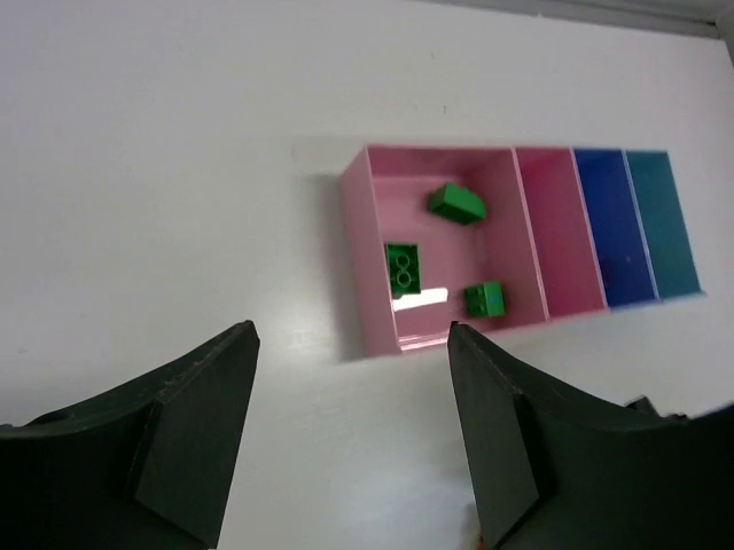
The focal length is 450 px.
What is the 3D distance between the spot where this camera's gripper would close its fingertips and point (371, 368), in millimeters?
254

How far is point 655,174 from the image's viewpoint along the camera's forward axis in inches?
20.17

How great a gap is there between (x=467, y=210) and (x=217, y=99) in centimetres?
24.5

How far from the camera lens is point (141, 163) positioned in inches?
13.95

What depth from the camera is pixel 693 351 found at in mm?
563

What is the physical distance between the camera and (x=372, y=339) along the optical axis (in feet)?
1.246

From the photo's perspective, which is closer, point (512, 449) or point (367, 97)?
point (512, 449)

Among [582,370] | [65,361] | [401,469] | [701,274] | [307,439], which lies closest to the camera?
[65,361]

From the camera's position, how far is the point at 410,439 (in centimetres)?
39.7

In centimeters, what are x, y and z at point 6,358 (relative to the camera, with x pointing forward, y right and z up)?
(29.9, -24.5, -5.6)

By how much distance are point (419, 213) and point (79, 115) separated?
295 mm

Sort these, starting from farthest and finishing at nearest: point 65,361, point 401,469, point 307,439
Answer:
point 401,469
point 307,439
point 65,361

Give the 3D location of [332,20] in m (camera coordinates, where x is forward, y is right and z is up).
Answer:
(0.447, -0.039, 0.256)

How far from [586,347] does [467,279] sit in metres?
0.169

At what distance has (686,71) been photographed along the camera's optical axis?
67.0 cm

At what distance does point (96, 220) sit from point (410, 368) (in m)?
0.282

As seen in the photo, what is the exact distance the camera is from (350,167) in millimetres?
384

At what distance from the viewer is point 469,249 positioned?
455 mm

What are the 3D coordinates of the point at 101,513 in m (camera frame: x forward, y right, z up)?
(0.064, -0.039, -0.035)

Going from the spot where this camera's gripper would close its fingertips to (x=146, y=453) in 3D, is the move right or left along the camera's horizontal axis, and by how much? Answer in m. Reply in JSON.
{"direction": "left", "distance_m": 0.032}

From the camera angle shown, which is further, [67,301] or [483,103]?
[483,103]

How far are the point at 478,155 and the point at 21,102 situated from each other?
36.8 cm

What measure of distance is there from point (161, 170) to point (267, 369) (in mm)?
182

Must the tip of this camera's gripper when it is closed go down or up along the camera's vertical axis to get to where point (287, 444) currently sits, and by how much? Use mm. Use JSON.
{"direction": "down", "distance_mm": 116}

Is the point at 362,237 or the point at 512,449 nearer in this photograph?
the point at 512,449

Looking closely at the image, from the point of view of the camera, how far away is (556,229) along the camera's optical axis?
46.4cm

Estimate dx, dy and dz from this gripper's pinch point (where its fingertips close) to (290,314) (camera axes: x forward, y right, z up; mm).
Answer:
(228, -61, -14)
